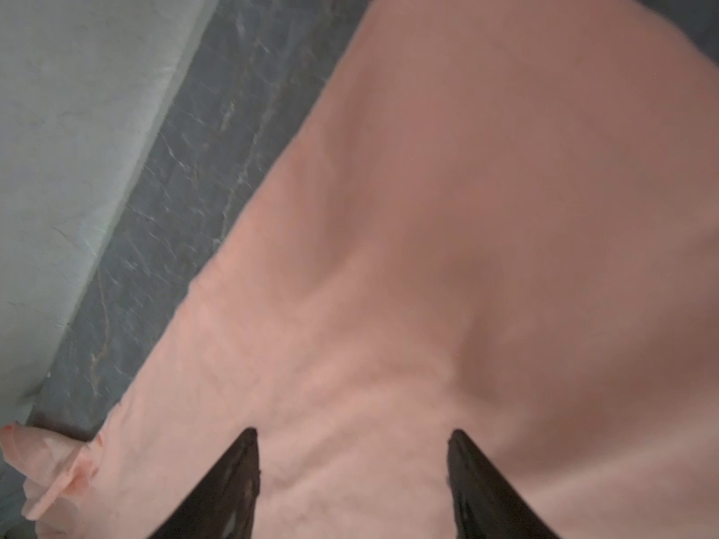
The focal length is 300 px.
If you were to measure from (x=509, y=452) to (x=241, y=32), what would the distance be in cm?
20.5

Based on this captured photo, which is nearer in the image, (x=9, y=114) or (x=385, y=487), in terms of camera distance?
(x=385, y=487)

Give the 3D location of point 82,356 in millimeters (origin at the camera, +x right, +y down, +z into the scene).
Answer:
(-244, 71, 259)

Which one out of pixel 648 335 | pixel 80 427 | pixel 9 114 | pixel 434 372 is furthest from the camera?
pixel 80 427

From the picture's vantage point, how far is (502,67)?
97 millimetres

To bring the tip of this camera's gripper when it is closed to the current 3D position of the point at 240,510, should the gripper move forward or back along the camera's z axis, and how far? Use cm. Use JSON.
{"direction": "back", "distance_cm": 1.7}

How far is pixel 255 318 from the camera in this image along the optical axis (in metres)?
0.157

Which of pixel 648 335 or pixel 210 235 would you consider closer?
pixel 648 335

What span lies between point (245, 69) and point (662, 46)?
15.5 centimetres

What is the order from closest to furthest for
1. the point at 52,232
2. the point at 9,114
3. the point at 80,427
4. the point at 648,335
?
the point at 648,335 → the point at 9,114 → the point at 52,232 → the point at 80,427

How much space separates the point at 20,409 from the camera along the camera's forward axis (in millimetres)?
372

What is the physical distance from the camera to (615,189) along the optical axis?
0.087 m

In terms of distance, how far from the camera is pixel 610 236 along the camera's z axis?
8.8 cm

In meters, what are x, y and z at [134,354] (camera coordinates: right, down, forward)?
(-0.166, 0.058, 0.218)

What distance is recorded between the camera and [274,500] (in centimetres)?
16.1

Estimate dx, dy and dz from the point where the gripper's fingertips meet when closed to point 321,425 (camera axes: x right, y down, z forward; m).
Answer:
(-0.015, 0.018, 0.048)

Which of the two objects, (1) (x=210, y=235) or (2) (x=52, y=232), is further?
(2) (x=52, y=232)

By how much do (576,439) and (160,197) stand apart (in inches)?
9.18

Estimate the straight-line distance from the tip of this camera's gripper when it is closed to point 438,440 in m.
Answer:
0.041

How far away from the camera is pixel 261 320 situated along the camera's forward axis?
0.509 feet

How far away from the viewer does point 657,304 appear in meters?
0.085

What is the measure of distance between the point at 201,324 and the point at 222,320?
1.9 centimetres

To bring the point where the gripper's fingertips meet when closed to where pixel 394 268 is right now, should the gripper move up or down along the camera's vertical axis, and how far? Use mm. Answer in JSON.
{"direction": "up", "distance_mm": 51}

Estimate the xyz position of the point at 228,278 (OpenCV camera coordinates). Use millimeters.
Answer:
(-72, 5, 164)

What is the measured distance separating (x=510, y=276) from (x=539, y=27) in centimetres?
7.1

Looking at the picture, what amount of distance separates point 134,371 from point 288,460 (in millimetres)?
148

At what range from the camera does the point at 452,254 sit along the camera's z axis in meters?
0.109
